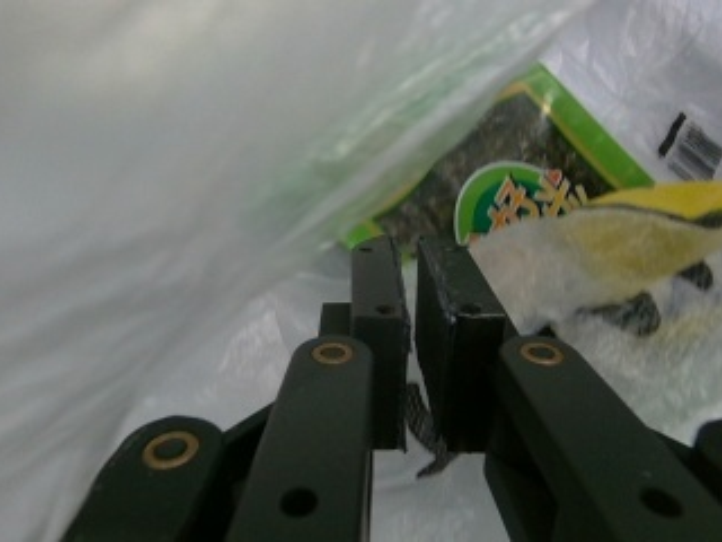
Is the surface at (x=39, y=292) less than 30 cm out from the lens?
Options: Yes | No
Yes
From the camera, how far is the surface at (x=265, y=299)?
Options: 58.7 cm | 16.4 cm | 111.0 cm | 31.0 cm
16.4 cm
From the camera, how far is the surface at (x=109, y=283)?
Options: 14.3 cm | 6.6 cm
14.3 cm
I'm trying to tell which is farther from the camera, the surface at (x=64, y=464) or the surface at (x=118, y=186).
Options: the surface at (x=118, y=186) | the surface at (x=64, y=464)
the surface at (x=118, y=186)
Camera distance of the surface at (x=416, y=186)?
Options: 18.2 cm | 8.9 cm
18.2 cm
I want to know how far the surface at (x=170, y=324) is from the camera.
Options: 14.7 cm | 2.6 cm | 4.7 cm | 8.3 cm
14.7 cm
